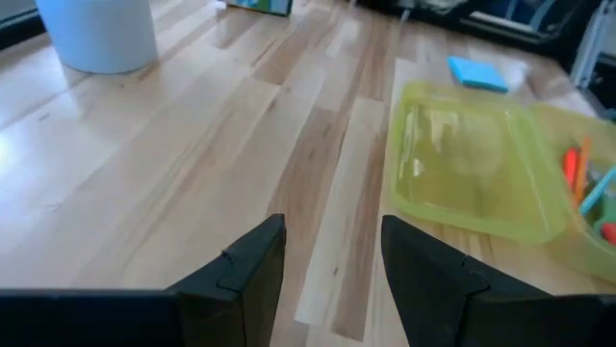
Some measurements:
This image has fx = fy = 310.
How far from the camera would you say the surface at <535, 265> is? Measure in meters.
Relative to the camera, the surface at <535, 265> sits at a depth of 0.244m.
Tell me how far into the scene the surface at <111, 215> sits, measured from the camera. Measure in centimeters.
The camera is separated from the surface at <111, 215> by 20.9cm.
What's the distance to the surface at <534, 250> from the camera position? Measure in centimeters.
The surface at <534, 250> sits 25.6cm from the camera.
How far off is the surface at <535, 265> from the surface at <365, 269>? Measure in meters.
Between the surface at <365, 269> and the surface at <535, 265>, the distance is 0.143m.
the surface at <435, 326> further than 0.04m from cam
yes
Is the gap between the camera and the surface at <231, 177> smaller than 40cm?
yes
